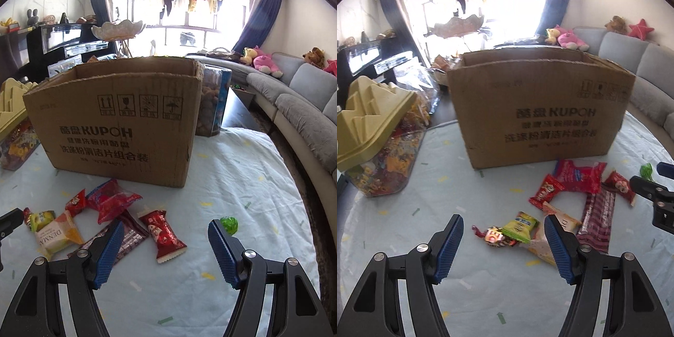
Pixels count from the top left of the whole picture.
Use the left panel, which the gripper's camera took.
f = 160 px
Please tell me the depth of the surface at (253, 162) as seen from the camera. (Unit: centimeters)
~27.2 cm
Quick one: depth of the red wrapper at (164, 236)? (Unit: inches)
~6.1 in
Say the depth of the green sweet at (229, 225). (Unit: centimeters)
~15.9 cm
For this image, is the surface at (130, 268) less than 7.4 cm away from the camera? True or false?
False
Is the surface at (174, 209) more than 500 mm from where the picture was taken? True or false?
False
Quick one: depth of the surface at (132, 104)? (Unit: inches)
~5.3 in
